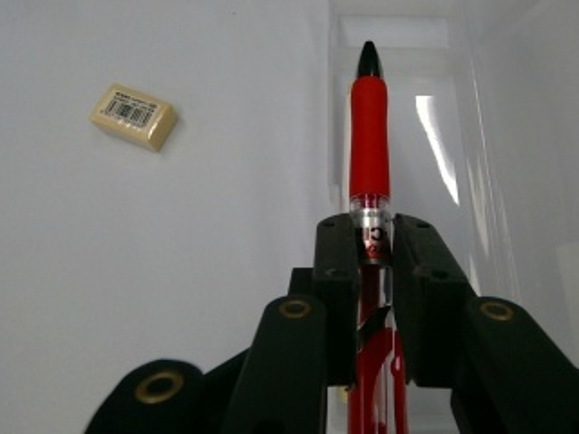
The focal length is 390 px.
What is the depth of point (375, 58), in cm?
10.5
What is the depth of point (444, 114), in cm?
20.5
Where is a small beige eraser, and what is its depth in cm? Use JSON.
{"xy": [131, 114], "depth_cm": 18.7}
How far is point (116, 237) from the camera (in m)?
0.181
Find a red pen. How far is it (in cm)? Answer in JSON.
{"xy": [377, 393], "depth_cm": 8.3}
